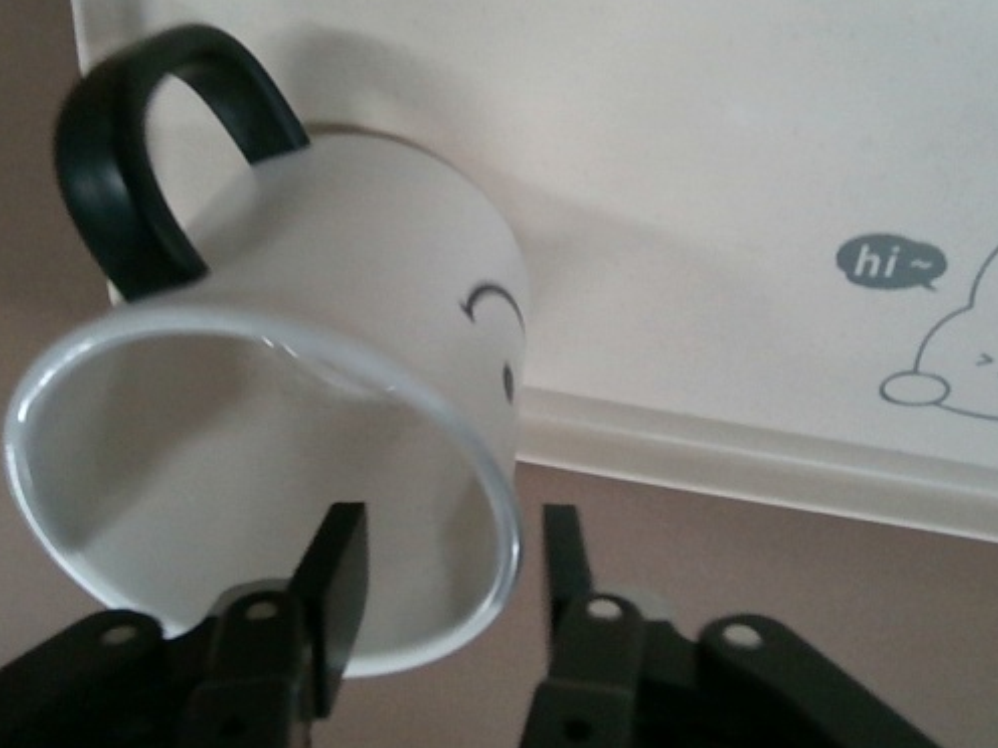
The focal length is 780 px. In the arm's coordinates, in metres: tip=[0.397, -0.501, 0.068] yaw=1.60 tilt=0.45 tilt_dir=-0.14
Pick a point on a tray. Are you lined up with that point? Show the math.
Tray: at (695, 31)
Where the gripper would land: (450, 574)
Gap right in the picture ~ 0.050 m
Gap up in the picture ~ 0.097 m
Picture right, in the arm's axes = (cos(yaw), sin(yaw)) = (cos(1.60), sin(1.60)) = (-0.029, 1.000)
Picture up, in the arm's axes = (-sin(yaw), cos(yaw)) = (-1.000, -0.029)
Move = gap right * picture right + gap up * picture up = 0.050 * (-0.029, 1.000) + 0.097 * (-1.000, -0.029) = (-0.098, 0.047) m
Goal = tip + move = (0.397, -0.501) + (-0.098, 0.047) = (0.299, -0.454) m
Length of the move = sqrt((-0.098)**2 + 0.047**2) = 0.109 m
Lined up (within 0.02 m)? 0.109 >= 0.02, so no
